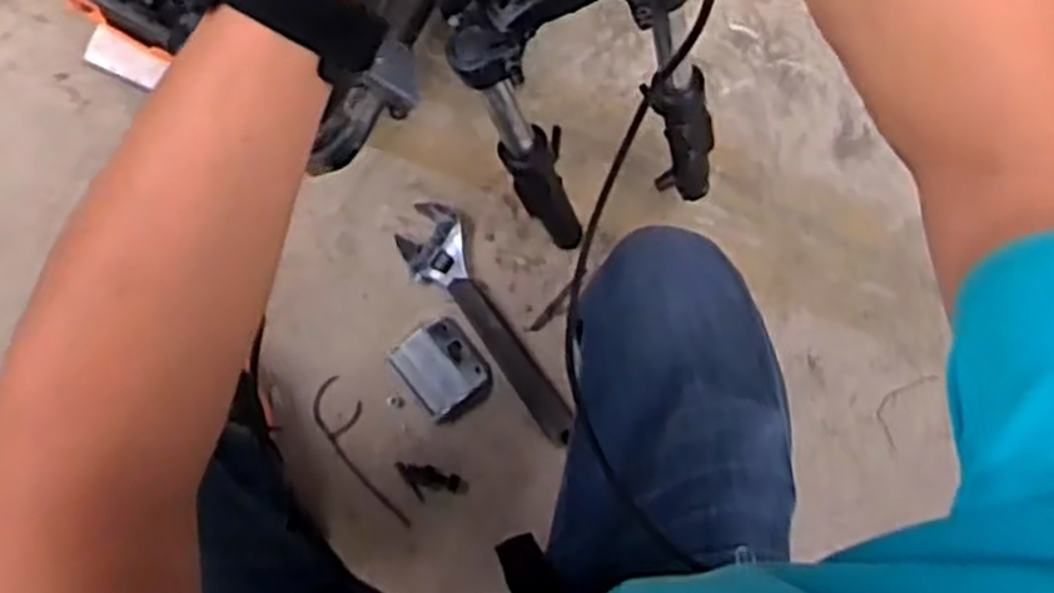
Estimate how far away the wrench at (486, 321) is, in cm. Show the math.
Edges: (417, 202), (556, 444)
True size across the line of sight ≈ 28.9 cm
Apparent size = √((556 - 417)² + (444 - 202)²) = 279 px
Focal length ≈ 930 px
Distance from the camera = focal length × true size / apparent size = 930 × 28.9 / 279 = 96.3 cm
